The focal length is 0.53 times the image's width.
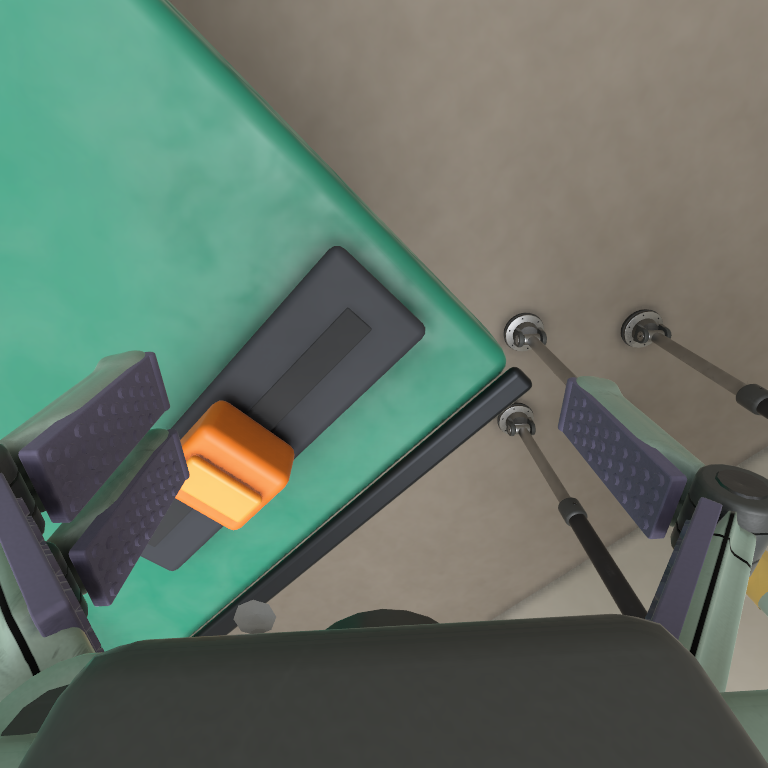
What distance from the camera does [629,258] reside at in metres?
0.98

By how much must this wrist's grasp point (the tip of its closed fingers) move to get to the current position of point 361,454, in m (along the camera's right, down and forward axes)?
(-0.012, 0.041, 0.162)

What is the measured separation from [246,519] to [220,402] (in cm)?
6.7

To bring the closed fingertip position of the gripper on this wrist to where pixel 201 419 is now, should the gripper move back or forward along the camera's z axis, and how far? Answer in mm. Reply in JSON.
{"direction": "forward", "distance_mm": 95}

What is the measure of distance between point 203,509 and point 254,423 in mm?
53

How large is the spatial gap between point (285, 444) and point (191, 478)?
5.4cm

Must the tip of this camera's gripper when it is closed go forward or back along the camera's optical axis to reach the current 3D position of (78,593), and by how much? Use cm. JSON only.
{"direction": "back", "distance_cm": 3.8}

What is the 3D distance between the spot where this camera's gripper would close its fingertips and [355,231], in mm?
131

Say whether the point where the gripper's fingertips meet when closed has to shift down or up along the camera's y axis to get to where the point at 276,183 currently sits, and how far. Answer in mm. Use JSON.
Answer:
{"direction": "up", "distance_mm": 109}

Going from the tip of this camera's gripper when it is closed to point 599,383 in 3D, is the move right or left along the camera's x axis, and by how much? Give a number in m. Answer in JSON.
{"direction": "right", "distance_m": 0.066}

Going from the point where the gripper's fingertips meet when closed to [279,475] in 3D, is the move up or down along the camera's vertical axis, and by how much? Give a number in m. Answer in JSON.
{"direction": "down", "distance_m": 0.041}

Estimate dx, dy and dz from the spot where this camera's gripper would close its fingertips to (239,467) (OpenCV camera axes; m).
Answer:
(-0.071, 0.035, 0.088)

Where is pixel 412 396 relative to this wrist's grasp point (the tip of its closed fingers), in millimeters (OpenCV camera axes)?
(22, 0, 143)

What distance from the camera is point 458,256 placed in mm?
964

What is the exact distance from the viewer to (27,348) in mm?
248

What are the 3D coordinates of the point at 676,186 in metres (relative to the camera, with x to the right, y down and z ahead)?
(0.632, -0.427, 0.918)

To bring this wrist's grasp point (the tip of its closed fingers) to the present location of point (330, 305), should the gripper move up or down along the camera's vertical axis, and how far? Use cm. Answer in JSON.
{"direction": "up", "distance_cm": 4.9}

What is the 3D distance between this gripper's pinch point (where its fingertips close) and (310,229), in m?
0.13

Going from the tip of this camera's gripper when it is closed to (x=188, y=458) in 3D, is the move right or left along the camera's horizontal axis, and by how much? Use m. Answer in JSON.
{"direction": "left", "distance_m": 0.096}

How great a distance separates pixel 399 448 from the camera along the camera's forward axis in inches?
11.56
